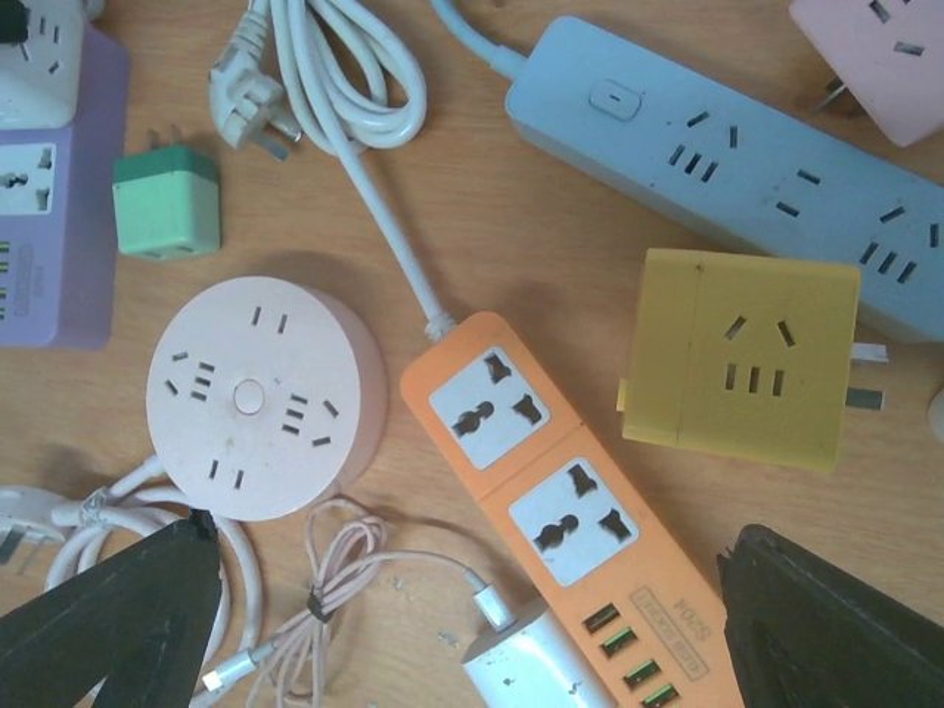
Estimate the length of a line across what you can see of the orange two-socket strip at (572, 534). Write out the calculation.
Actual size ≈ 4.7 cm
Edges: (525, 568), (635, 491)
Apparent size = √((635 - 525)² + (568 - 491)²) = 134 px
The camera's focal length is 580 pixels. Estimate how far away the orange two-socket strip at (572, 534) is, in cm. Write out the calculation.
Distance = focal length × actual size / apparent size = 580 × 4.7 / 134 = 20.3 cm
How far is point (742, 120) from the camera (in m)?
0.199
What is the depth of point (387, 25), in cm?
24.1
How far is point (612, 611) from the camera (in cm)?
19.6
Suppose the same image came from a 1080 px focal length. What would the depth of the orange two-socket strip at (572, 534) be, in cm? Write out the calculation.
Distance = focal length × actual size / apparent size = 1080 × 4.7 / 134 = 37.9 cm
